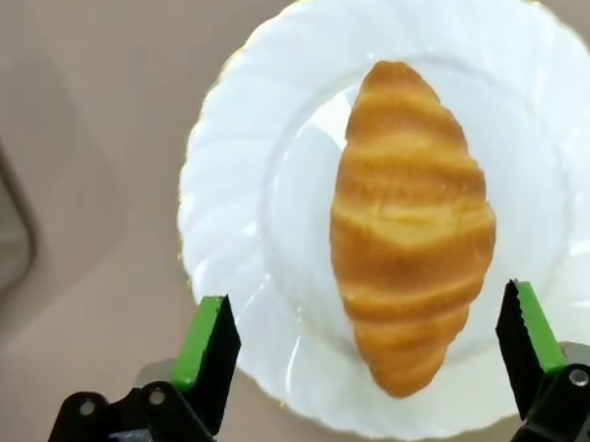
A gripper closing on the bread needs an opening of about 6.6 centimeters.
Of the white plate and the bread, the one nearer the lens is the bread.
